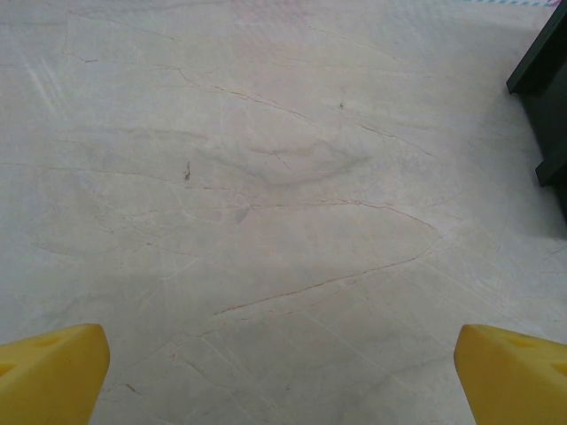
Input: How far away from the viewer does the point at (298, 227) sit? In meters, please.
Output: 0.176
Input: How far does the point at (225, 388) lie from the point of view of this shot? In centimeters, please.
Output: 13.1
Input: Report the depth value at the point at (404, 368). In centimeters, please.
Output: 13.8
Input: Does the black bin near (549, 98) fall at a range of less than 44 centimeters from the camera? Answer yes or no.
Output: yes
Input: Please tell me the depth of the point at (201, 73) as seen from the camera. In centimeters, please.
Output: 24.9
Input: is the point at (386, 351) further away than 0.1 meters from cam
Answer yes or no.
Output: yes
